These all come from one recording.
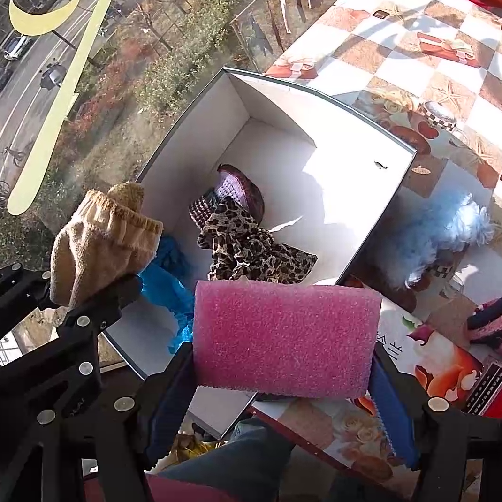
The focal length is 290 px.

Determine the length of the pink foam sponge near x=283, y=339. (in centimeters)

approx. 6.7 cm

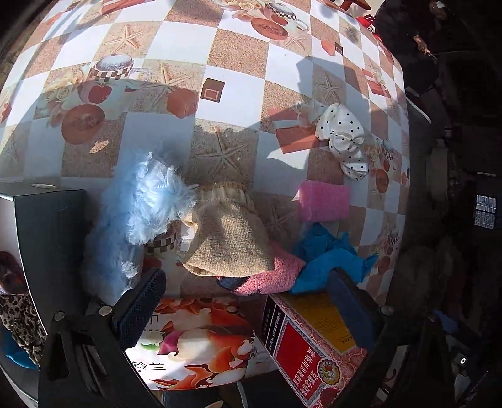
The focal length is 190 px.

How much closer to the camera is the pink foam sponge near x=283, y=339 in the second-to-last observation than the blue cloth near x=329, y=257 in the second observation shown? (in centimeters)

5.9 cm

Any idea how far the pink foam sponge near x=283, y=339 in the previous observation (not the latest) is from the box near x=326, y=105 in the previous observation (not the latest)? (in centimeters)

approx. 20.9 cm

